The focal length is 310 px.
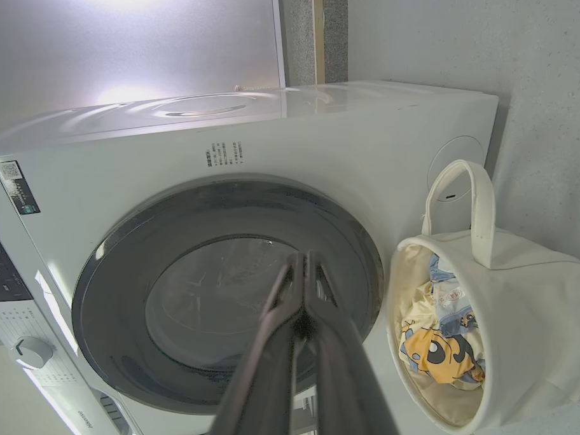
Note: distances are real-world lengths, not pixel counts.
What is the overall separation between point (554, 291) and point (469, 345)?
141 mm

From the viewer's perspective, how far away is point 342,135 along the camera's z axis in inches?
16.78

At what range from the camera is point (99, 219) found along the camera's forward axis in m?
0.421

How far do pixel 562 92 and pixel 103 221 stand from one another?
0.672 metres

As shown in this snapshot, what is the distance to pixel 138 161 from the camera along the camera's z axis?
399 millimetres

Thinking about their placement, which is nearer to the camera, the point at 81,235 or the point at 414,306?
the point at 81,235

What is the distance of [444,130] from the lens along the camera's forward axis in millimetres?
449

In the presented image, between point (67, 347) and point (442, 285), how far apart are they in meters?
0.633

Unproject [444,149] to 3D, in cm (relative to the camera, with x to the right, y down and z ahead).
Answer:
(23.3, -10.3, 46.0)

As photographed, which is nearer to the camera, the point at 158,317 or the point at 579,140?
the point at 579,140

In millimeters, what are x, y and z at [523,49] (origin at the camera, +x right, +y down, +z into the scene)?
(380, -274, 479)

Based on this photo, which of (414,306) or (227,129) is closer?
(227,129)

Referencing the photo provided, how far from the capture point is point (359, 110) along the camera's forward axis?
1.381 feet

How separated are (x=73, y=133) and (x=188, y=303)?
0.997 ft

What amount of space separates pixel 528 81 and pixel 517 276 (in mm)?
334

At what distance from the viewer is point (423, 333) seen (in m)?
0.519

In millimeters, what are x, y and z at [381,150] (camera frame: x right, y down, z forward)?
(130, -96, 444)

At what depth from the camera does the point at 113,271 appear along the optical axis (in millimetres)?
432

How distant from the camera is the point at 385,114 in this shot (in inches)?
16.65

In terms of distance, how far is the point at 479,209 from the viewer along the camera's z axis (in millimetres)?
361

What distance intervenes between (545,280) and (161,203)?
49.0cm
